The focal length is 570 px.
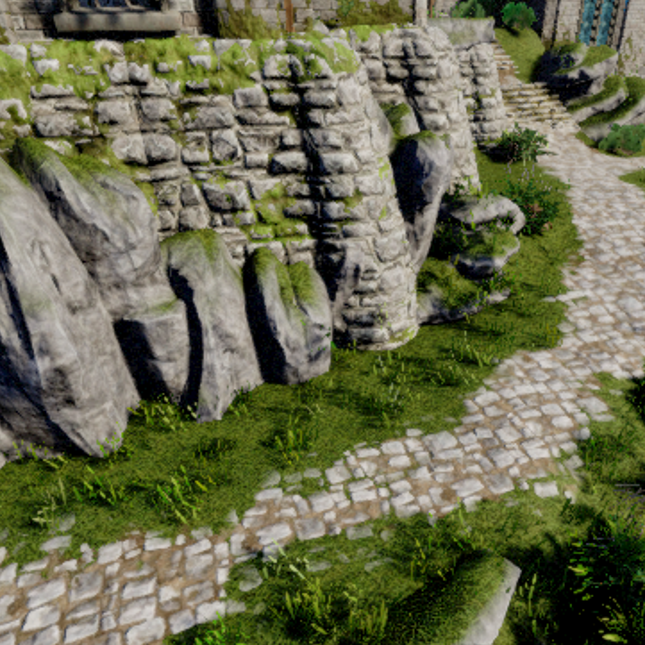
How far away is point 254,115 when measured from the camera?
32.8 ft

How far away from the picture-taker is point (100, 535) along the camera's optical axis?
7.53 metres

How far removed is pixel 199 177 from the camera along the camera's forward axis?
1015 centimetres

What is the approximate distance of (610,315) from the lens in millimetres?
11712

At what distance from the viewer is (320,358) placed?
1003 centimetres

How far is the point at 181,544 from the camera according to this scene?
7291mm

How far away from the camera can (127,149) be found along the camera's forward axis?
9872 mm

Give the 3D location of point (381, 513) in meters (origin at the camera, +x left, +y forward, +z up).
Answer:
(-0.81, 7.44, -2.62)

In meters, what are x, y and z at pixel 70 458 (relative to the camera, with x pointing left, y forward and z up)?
(3.78, 8.89, -2.12)

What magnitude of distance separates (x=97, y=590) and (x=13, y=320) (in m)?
3.77

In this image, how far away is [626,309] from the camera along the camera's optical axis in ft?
38.7

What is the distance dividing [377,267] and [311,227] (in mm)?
1369

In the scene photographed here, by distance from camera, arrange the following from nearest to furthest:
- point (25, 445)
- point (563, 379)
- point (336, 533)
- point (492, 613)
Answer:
point (492, 613) < point (336, 533) < point (25, 445) < point (563, 379)

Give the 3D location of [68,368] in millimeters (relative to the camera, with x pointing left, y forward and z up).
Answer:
(3444, 8238, -704)

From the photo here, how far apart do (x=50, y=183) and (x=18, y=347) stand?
96.6 inches

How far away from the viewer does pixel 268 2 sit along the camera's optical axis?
979 centimetres

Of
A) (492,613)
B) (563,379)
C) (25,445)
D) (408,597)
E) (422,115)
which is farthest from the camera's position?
(422,115)

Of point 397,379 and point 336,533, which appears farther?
point 397,379

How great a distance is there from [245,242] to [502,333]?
202 inches

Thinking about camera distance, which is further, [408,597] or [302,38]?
[302,38]

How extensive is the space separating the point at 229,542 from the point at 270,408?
9.26 feet

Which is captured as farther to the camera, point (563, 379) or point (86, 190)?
point (563, 379)

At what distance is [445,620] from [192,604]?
2.95 meters
